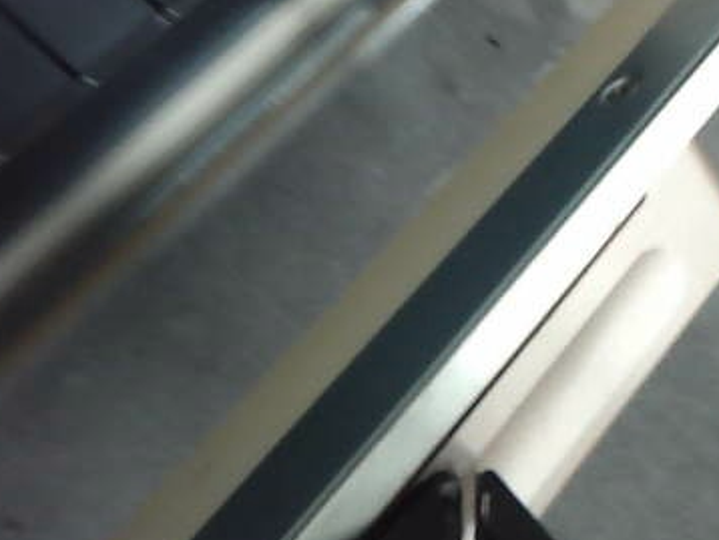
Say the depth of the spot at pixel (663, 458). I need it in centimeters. ~30.5 cm
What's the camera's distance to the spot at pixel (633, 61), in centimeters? ~12.3 cm
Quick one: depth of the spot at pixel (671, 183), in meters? ~0.138 m
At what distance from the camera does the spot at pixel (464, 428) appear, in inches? ~4.3 in
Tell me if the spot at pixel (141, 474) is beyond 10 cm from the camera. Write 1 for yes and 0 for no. 1
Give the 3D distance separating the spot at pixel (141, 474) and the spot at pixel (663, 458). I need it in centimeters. ~17.1 cm
